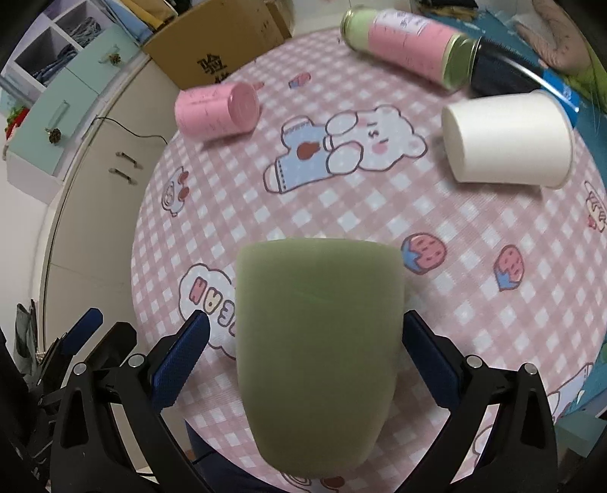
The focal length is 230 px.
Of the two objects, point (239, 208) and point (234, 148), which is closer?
point (239, 208)

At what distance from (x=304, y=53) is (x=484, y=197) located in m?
0.290

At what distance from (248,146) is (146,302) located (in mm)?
194

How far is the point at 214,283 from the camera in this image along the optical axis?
179mm

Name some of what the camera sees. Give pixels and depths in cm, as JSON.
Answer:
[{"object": "green cup", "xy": [319, 341], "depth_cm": 8.2}]

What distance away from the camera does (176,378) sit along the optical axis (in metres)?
0.072

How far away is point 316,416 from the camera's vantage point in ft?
0.257

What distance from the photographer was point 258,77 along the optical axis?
257 millimetres

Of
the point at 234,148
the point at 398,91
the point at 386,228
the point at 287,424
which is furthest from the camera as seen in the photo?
the point at 234,148

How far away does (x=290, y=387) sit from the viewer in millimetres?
81

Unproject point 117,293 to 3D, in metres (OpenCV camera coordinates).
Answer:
(-0.609, 0.152, 0.579)

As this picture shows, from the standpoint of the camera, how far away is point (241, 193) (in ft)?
0.645

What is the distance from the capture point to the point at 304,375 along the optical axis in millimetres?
81

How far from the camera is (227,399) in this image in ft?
0.481

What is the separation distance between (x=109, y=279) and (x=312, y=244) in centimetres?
78.6

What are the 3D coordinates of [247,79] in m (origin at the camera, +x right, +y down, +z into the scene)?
(-0.080, -0.238, 0.265)

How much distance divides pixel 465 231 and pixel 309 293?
116mm

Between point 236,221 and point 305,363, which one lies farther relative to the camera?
point 236,221
